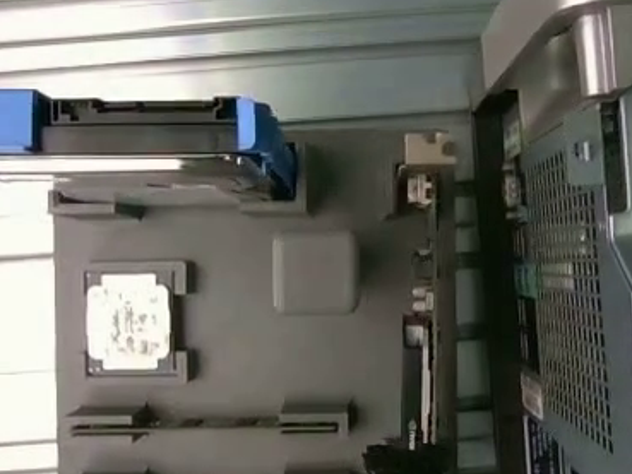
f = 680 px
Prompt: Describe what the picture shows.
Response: Computer parts sit in holders on a dark gray board, with a metal computer chassis with a perforated panel on the right.

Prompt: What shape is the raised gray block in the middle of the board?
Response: A square with rounded corners

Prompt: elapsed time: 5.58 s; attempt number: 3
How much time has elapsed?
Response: 5.58 s

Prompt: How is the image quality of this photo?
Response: The photo is somewhat blurry, with washed-out bright areas on the left.

Prompt: Do you think the point seen at (x=418, y=302) or the gray holder seen at (x=247, y=355) is closer to the camera? Answer in a sentence.
Response: The closer one is the point seen at (x=418, y=302).

